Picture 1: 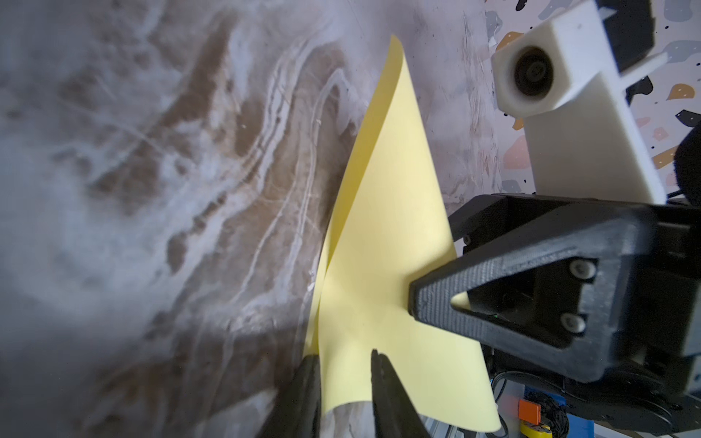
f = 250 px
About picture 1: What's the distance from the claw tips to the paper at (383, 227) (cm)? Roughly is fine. around 5 cm
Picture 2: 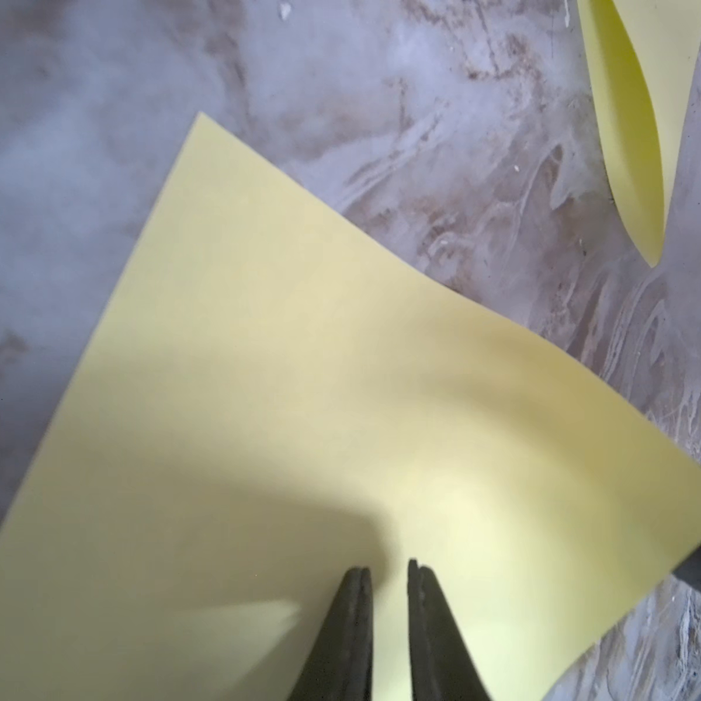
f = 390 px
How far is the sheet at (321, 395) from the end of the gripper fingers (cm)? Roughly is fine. around 5 cm
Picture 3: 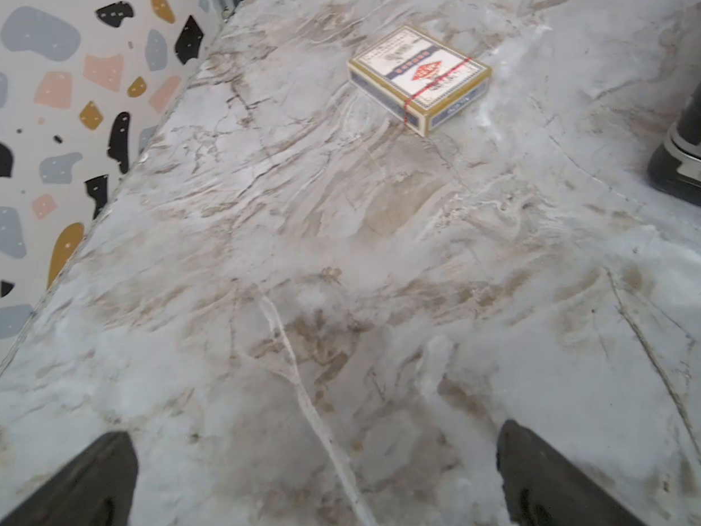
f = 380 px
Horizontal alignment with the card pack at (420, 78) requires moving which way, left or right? right
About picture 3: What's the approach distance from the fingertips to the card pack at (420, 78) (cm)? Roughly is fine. around 22 cm
